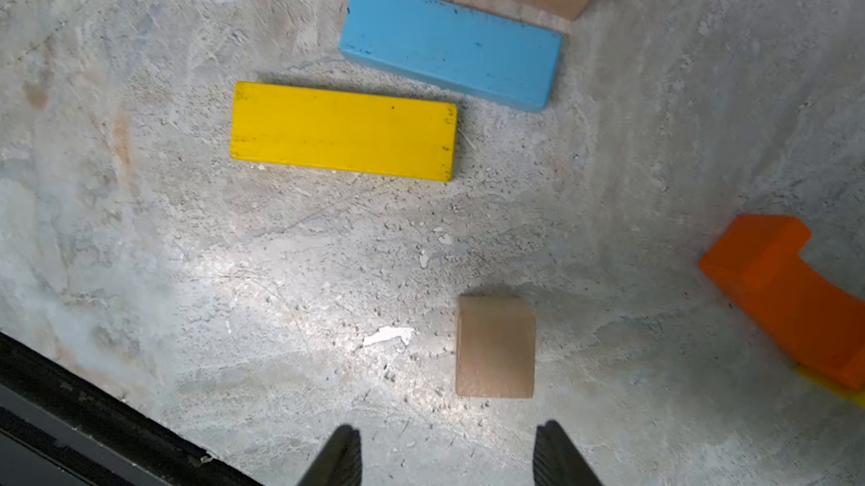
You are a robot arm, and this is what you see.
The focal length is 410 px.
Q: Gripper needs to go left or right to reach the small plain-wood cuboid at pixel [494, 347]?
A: The small plain-wood cuboid at pixel [494, 347]? right.
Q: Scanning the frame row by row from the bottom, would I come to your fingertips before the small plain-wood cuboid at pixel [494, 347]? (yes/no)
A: Yes.
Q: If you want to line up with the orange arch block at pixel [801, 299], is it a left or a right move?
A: Hmm, right.
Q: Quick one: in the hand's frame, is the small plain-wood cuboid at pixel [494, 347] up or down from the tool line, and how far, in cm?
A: The up/down move of the end effector in its own frame that lines it up with the small plain-wood cuboid at pixel [494, 347] is 2.4 cm down.
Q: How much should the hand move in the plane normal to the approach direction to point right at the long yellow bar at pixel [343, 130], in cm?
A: To line the gripper up with the long yellow bar at pixel [343, 130] in its own frame, it should move 3.8 cm left and 4.0 cm up.
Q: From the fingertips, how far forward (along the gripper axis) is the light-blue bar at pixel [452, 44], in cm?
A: Estimated 11.5 cm.
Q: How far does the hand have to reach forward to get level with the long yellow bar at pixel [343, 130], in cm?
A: The long yellow bar at pixel [343, 130] is 10.2 cm ahead.
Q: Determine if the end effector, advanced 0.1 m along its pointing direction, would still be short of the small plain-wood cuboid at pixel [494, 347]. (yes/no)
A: No
